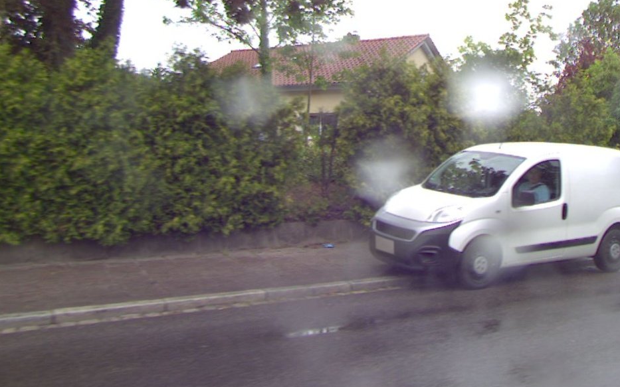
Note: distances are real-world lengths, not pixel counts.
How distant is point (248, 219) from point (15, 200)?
3104mm

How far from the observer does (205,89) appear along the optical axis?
953 centimetres

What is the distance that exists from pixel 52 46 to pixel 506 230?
8236 mm

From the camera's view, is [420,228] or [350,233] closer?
[420,228]

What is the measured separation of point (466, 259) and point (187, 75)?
4623 mm

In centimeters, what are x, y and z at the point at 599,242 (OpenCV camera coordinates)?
(400, 67, 877)

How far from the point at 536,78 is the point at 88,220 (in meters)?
9.21

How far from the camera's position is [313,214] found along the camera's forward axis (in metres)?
10.6

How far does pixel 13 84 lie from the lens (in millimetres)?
8506

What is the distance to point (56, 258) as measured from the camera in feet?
29.4

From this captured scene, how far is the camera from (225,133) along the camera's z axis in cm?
951

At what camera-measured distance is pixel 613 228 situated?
883cm

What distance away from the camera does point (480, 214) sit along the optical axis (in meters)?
7.79

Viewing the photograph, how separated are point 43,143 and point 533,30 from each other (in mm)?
11647

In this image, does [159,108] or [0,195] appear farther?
[159,108]

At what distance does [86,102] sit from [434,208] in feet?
15.4

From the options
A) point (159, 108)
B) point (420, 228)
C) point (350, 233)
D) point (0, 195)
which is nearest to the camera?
point (420, 228)

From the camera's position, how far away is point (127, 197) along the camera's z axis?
358 inches

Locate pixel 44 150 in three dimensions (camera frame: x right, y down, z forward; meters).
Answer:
(-3.32, -0.54, 8.61)

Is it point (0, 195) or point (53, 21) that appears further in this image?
point (53, 21)

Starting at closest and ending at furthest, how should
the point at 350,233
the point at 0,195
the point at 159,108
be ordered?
1. the point at 0,195
2. the point at 159,108
3. the point at 350,233

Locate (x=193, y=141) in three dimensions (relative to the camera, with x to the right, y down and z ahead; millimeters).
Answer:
(-1609, -716, 9389)

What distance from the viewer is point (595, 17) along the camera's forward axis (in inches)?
2227
